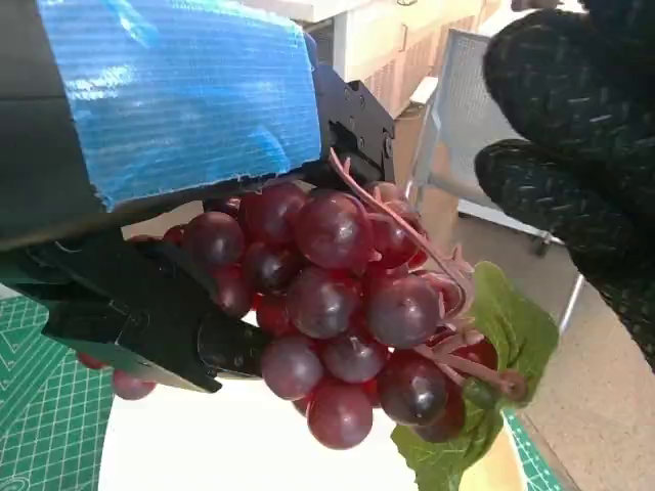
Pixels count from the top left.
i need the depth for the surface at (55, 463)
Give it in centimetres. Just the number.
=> 26.6
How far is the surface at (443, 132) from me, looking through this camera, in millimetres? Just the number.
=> 1034
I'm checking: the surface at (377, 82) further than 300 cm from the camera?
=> No.
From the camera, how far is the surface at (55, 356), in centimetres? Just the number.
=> 33.1
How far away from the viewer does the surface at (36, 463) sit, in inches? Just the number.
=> 10.5
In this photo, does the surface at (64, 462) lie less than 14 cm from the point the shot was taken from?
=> No.
